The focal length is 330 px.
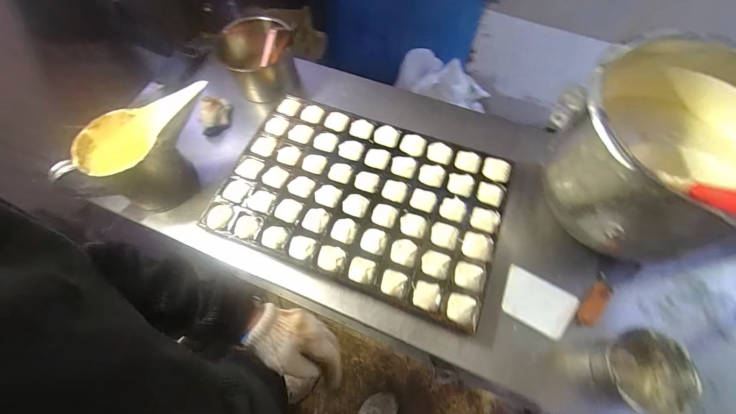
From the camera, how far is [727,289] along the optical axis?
25.17 inches

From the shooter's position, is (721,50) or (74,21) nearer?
(721,50)

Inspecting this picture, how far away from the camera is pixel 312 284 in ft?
2.188

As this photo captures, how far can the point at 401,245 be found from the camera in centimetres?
66.3

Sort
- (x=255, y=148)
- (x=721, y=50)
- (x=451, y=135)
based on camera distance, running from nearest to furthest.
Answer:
(x=721, y=50), (x=255, y=148), (x=451, y=135)

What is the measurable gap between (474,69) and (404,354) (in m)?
2.139

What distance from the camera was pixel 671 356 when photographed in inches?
21.38

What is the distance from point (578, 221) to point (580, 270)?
0.417 feet

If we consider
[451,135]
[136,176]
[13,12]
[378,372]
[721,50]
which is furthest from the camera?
[13,12]

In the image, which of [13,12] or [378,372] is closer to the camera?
[378,372]

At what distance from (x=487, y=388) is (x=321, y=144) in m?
1.062

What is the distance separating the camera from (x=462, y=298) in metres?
0.612

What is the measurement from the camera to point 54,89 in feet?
5.694

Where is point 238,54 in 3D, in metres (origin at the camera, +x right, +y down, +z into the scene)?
(-0.330, -0.387, 0.846)

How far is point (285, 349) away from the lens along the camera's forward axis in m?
0.453

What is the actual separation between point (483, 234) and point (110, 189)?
74.3cm

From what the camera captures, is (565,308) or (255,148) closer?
(565,308)

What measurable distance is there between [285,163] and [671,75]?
728mm

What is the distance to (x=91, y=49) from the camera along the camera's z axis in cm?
168.7

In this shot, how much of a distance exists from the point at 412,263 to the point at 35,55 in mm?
2132

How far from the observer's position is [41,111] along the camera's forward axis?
1.772m

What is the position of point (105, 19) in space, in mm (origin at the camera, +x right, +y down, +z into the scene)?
(-1262, -903, 1602)

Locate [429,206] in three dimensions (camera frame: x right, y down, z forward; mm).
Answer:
(129, -1, 703)
